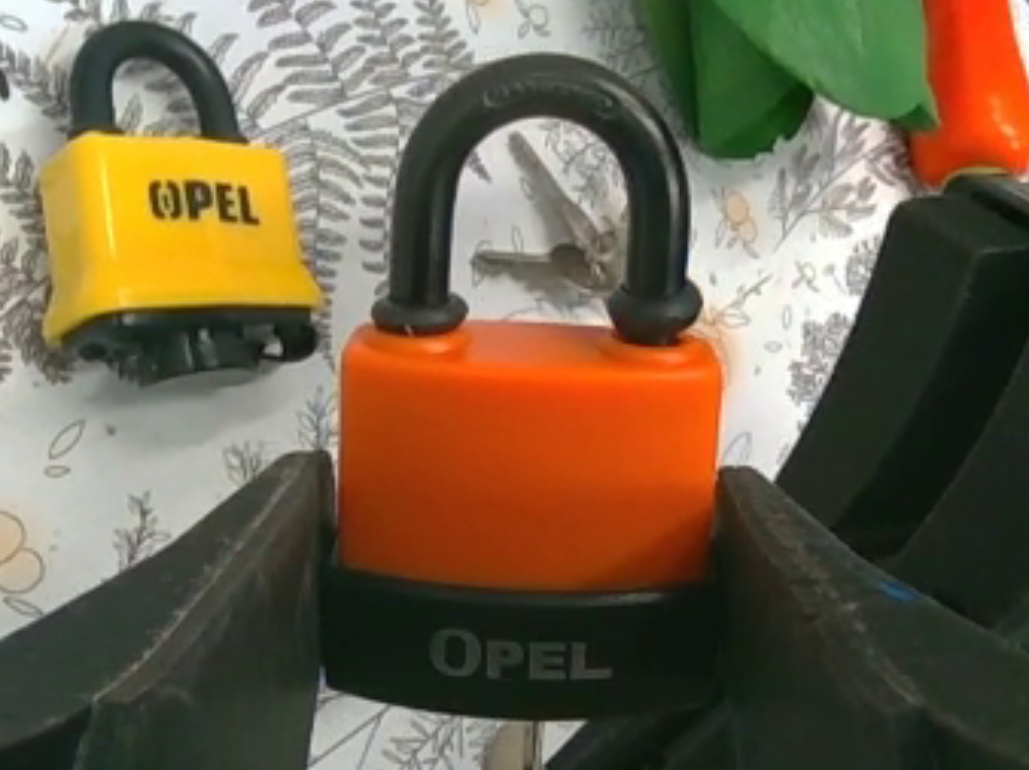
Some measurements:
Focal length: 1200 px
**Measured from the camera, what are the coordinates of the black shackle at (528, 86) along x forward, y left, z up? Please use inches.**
(4.8, 0.0, 1.1)

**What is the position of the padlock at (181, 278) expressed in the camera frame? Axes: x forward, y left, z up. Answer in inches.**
(8.3, 2.5, 0.5)

